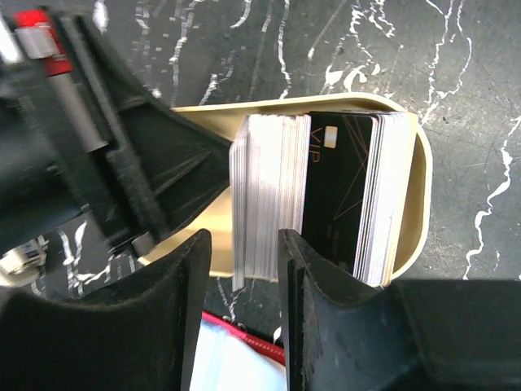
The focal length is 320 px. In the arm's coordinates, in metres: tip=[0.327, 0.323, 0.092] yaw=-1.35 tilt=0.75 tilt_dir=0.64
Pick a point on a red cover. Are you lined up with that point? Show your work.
Red cover: pixel (259, 345)
Spot straight below the gripper: (254, 226)
Offset right in the image ≈ -0.016 m
Offset up in the image ≈ -0.113 m
Image right, in the arm's axes = (cos(yaw), sin(yaw)) = (cos(-1.35), sin(-1.35)) = (0.219, -0.976)
Image up, in the arm's axes = (-sin(yaw), cos(yaw)) = (0.976, 0.219)
Move = offset right × image right + offset up × image up = -0.016 × (0.219, -0.976) + (-0.113) × (0.976, 0.219) = (-0.114, -0.009) m
Target = tip + move = (0.327, 0.323) + (-0.114, -0.009) = (0.213, 0.314) m
Distance to move = √((-0.114)² + (-0.009)²) = 0.114 m
Lined up (within 0.02 m)? 0.114 ≥ 0.02, so no
